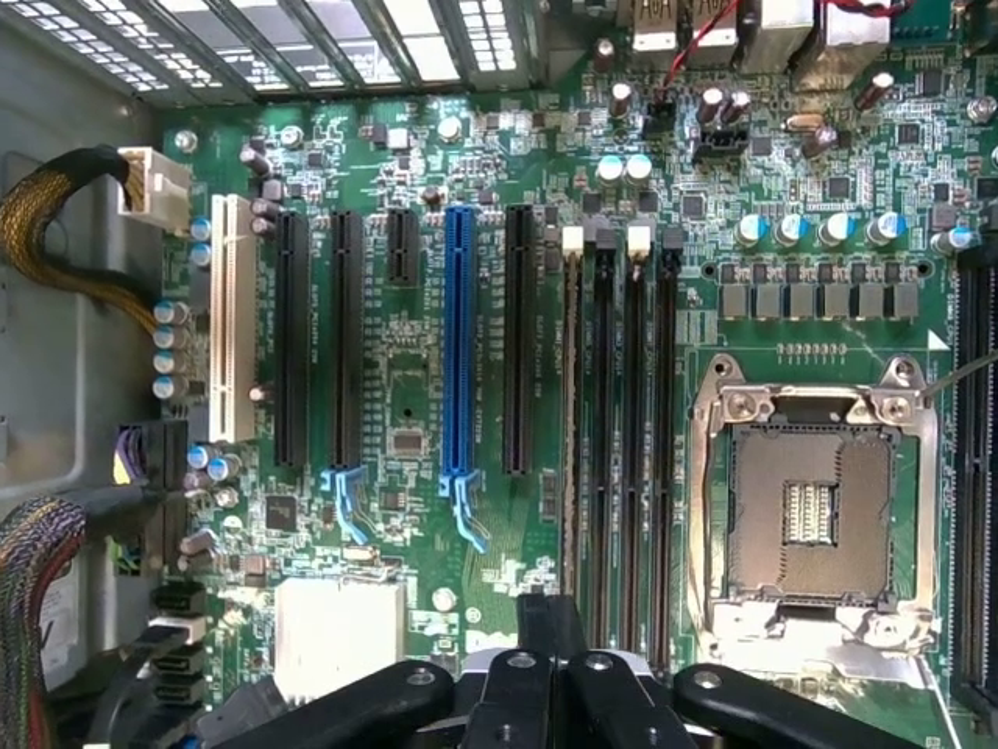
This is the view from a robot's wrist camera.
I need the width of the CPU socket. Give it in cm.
7.8 centimetres
